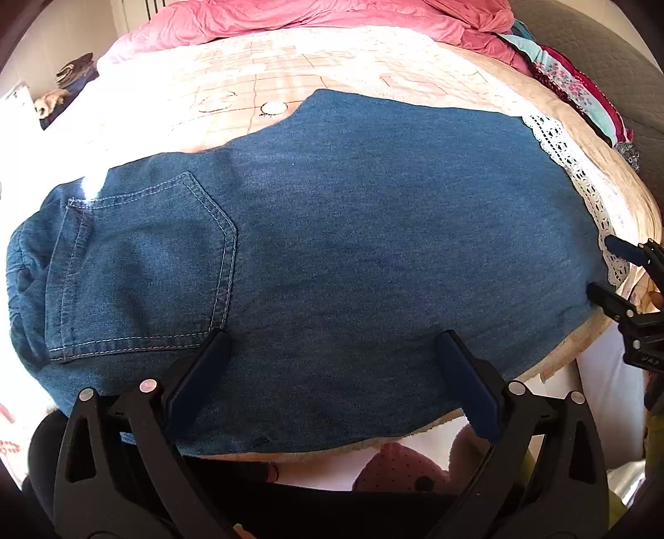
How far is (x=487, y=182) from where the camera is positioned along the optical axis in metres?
0.14

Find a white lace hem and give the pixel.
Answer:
(556,145)

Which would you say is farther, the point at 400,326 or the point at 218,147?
the point at 218,147

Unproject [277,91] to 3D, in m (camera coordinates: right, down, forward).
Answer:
(-0.057, -0.180, 0.219)

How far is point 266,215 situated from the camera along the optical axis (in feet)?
0.39

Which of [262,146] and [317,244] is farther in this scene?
[262,146]

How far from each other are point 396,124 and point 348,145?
1.89 inches

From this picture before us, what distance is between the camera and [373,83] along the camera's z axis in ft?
0.78

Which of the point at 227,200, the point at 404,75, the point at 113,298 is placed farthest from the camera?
the point at 404,75

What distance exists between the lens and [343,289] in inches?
4.16

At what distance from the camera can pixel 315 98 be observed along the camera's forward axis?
16.7 centimetres

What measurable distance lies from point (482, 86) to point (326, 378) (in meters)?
0.45

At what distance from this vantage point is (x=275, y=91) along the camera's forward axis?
0.717 ft

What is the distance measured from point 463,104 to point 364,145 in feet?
0.65

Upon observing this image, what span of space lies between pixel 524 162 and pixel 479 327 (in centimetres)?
16.7

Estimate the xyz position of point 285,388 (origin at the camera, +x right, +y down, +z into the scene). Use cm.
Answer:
(-1.7, 4.7, 8.7)

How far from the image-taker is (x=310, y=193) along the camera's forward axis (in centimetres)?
12.5

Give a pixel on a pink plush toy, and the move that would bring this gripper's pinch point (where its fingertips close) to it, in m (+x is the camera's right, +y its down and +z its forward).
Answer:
(399, 469), offset (0.095, 0.255, 0.136)

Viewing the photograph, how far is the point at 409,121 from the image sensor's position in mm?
164

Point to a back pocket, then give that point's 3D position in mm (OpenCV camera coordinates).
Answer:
[145, 265], at (-85, 1, 95)
